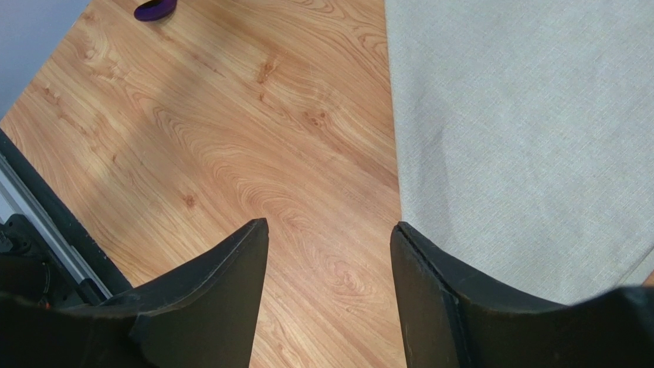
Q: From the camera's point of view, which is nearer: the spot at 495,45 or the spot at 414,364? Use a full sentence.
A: Of the spot at 495,45 and the spot at 414,364, the one in front from the camera's view is the spot at 414,364.
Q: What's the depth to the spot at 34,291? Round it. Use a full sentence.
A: Seen from the camera, the spot at 34,291 lies at a depth of 17 in.
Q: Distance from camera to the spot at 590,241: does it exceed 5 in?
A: yes
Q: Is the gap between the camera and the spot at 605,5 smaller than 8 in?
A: no
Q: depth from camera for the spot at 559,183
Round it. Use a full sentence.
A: From the viewpoint of this photo, the spot at 559,183 is 13 in away.
